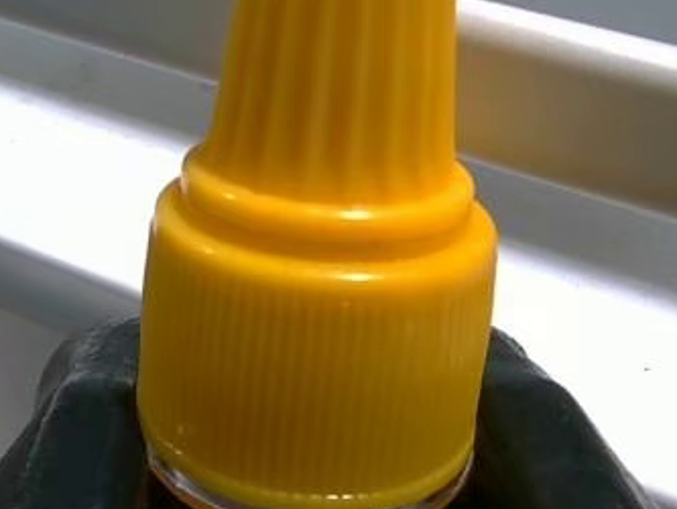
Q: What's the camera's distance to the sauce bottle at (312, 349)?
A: 5.7 cm
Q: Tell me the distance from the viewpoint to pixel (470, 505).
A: 6.9 cm
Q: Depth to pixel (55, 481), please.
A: 5.8 cm
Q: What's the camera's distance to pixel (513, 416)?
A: 7.1 cm
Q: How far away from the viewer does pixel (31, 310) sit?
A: 12.0 cm
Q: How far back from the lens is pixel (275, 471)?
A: 5.9 cm
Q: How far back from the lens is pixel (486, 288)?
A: 6.5 cm
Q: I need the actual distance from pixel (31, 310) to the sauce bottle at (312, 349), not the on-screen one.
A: 7.8 cm
